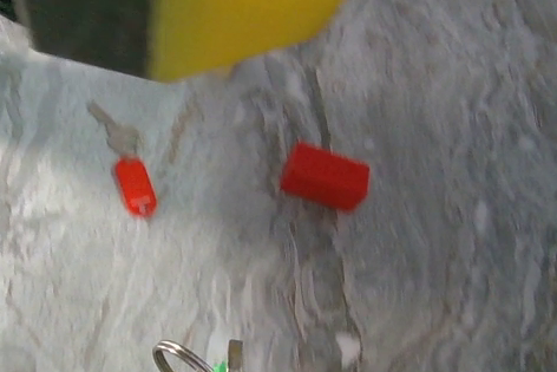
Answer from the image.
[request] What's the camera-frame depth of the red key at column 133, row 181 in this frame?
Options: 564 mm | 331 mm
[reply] 331 mm
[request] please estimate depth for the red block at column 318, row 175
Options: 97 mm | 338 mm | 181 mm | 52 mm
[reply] 338 mm
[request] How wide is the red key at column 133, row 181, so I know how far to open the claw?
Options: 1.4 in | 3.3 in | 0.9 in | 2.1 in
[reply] 0.9 in
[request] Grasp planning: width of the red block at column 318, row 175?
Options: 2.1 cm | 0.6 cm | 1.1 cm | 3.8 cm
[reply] 3.8 cm
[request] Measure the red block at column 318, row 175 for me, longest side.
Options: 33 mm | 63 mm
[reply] 63 mm
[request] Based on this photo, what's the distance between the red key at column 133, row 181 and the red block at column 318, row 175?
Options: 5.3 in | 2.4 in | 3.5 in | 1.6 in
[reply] 5.3 in
